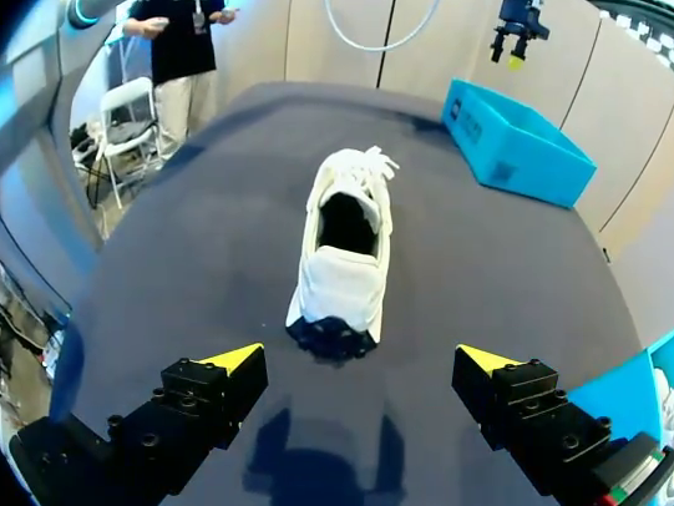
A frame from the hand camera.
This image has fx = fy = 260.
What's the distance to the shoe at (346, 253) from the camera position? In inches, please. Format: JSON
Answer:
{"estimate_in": 6.6}
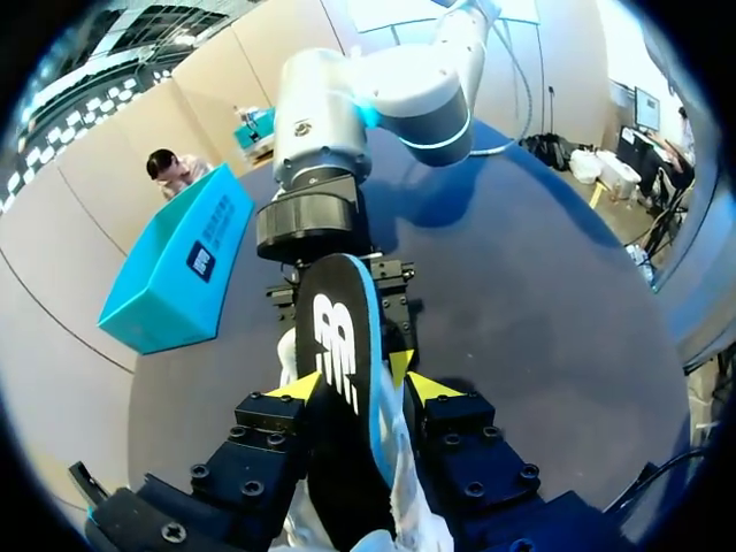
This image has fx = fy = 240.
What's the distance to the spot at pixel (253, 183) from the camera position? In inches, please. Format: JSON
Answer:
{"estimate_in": 25.7}
